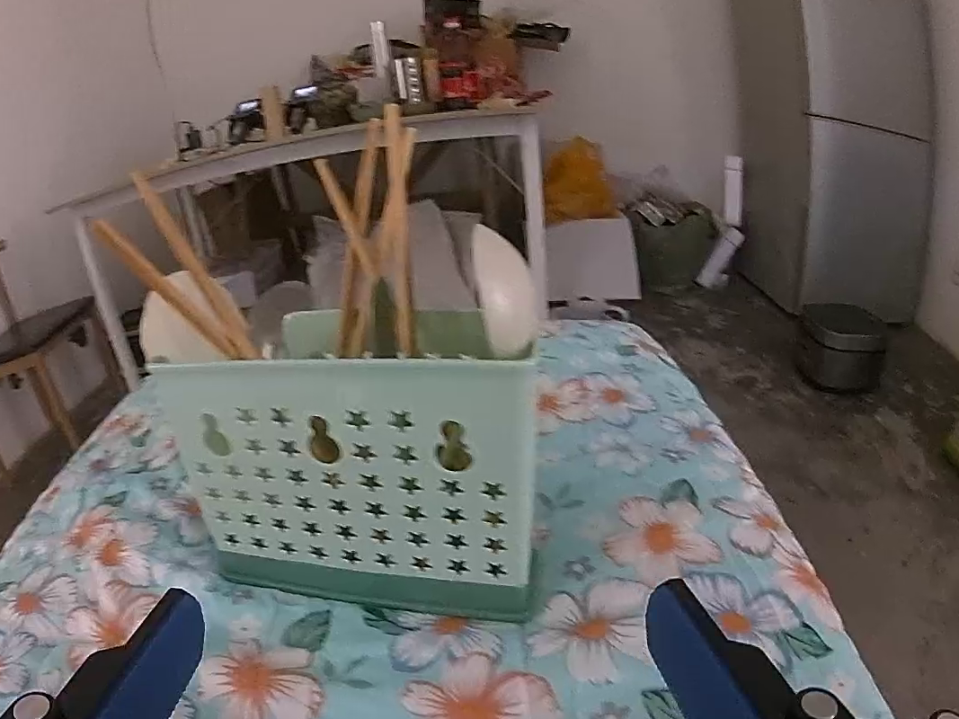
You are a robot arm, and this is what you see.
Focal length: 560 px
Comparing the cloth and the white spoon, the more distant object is the cloth.
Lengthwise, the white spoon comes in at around 50 mm.
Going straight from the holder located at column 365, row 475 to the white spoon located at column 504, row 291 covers 103 mm.
